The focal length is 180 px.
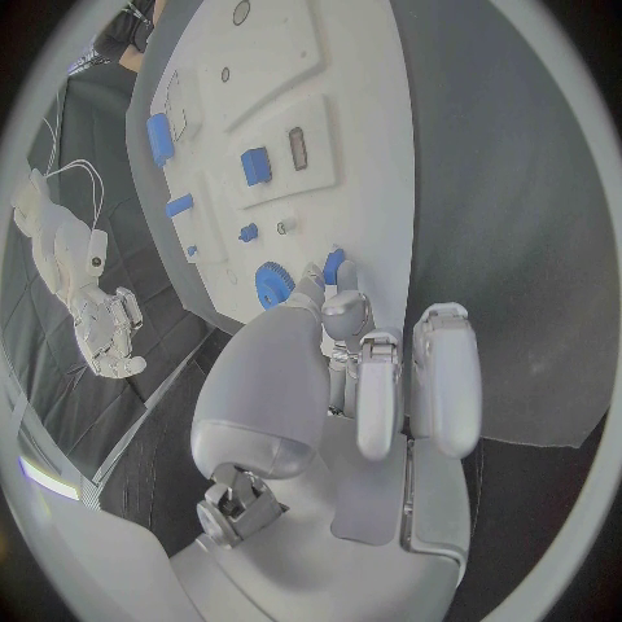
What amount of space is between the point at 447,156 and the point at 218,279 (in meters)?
0.347

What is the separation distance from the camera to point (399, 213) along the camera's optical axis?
4.03 inches

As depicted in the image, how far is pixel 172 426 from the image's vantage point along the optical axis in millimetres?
683

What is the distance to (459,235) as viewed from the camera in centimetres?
9.2

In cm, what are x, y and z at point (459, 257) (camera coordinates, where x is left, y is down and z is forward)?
(-10.6, -3.3, 9.9)

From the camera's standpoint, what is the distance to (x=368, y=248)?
0.128 meters

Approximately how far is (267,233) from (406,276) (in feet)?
0.458

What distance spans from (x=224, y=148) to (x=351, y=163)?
13.6 cm

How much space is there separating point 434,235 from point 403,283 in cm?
3.8

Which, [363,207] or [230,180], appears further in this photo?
[230,180]

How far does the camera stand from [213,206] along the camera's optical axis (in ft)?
0.639

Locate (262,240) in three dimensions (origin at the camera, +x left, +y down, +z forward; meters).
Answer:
(0.057, -0.066, 0.185)

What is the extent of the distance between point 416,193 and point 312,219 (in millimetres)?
83

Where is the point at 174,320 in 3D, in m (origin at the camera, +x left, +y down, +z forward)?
(0.993, 0.037, 1.019)

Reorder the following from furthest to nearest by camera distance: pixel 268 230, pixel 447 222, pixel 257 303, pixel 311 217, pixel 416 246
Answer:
pixel 257 303 > pixel 268 230 > pixel 311 217 > pixel 416 246 > pixel 447 222

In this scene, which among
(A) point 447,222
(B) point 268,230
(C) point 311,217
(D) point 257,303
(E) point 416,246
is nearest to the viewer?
(A) point 447,222

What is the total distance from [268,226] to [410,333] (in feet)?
0.542

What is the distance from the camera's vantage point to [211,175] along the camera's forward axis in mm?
167

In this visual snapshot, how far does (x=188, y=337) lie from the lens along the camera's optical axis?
1159 mm

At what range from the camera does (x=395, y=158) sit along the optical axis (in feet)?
0.281

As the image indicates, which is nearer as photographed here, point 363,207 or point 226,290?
point 363,207

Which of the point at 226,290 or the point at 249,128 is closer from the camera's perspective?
the point at 249,128

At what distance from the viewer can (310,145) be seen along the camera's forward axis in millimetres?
101
